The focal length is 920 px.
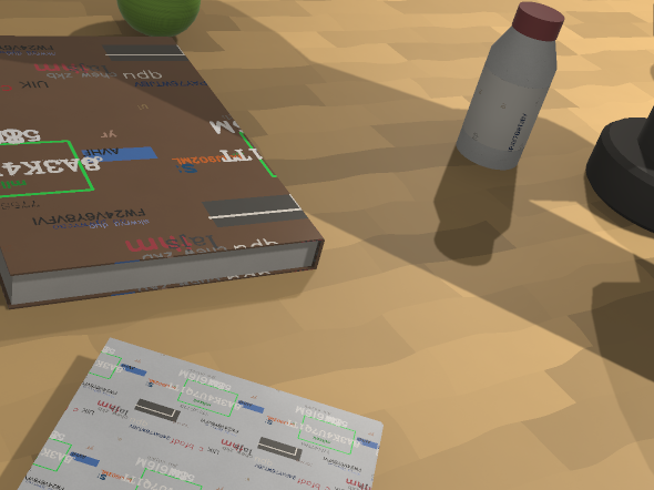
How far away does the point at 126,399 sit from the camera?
364 millimetres

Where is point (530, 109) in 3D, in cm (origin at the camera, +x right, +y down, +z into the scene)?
(13.2, -8.8, 59.8)

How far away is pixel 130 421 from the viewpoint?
355 mm

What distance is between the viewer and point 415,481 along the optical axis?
0.379 m

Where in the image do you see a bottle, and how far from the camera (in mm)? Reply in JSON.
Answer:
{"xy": [511, 89], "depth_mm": 588}

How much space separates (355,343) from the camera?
44.1 cm

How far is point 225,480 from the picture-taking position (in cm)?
34.3

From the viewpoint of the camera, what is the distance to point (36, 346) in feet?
1.280

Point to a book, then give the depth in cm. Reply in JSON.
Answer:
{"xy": [109, 169], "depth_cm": 47.6}

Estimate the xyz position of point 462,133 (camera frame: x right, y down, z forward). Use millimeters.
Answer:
(92, -76, 626)

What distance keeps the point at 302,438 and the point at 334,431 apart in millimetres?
15

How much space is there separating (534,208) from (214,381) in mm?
286

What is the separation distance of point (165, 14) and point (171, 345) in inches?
12.03

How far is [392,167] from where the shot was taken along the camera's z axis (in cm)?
59.0

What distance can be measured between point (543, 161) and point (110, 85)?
11.87 inches

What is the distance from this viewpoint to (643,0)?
1031 millimetres
